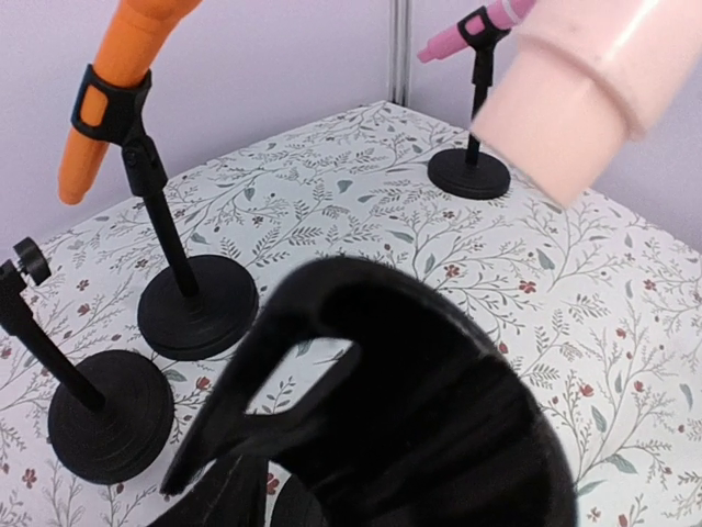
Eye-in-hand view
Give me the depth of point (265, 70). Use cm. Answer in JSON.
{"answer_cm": 52.3}
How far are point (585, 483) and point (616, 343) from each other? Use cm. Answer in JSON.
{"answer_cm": 13.9}
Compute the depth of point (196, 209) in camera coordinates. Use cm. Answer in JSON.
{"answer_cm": 42.8}
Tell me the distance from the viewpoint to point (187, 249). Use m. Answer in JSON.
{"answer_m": 0.373}
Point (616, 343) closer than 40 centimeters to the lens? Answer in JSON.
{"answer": true}
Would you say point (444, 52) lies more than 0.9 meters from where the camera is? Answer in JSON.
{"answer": false}
